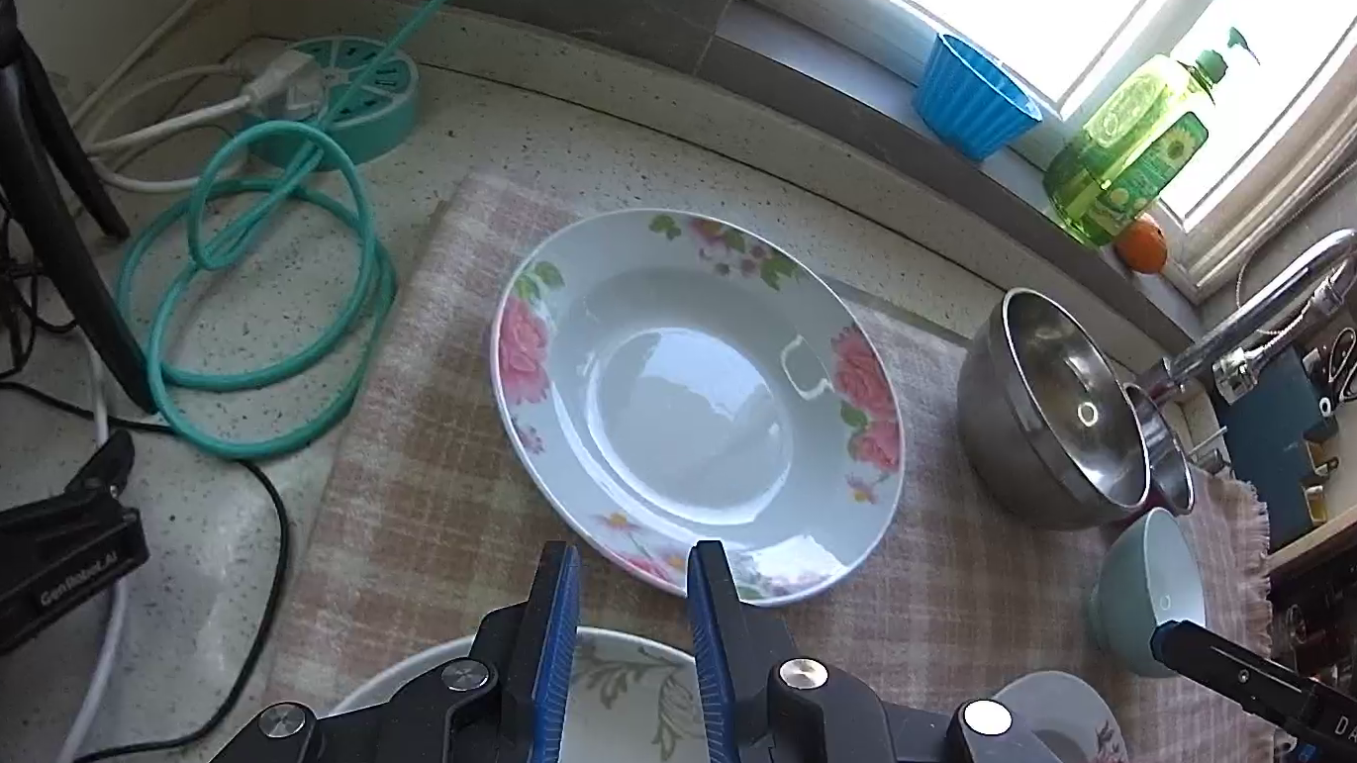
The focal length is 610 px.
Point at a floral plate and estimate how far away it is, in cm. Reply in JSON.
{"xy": [686, 389], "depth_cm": 26.7}
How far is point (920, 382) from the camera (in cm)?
33.1
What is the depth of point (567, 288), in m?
0.24
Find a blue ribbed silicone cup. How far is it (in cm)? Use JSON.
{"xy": [967, 98], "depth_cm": 37.7}
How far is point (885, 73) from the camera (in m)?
0.45
